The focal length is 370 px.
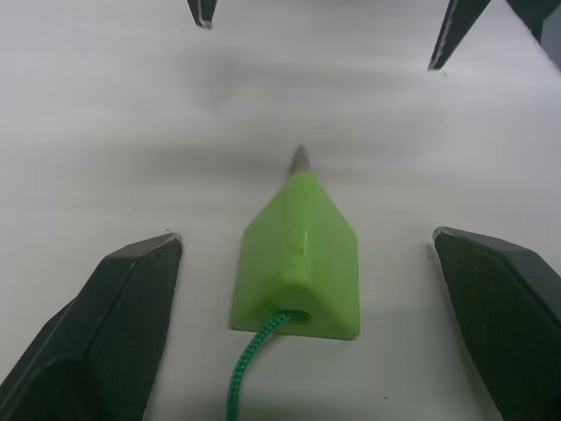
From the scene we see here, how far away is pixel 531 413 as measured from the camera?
62 millimetres

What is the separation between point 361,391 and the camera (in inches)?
3.22

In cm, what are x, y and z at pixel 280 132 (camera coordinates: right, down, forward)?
(0.0, -2.7, 12.7)

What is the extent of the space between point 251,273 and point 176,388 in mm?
29

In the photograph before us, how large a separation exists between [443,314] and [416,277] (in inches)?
0.44

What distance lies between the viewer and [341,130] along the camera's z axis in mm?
128

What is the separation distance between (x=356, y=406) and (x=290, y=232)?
40 millimetres

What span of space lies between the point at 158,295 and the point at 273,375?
0.103 feet

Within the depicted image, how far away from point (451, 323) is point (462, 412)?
0.064 ft

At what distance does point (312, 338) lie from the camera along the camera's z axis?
0.089 meters

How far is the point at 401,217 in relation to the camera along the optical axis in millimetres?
109

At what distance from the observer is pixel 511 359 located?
6.7 cm

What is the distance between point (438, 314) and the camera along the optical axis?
9.1 cm

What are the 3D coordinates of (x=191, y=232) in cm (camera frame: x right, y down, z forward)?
(-2.5, 0.6, 10.4)

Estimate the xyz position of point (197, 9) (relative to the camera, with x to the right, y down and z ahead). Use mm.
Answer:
(-24, -59, 107)

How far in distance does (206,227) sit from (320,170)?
39 mm

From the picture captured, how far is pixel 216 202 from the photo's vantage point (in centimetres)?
11.1

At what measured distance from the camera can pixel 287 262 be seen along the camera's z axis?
0.074 meters
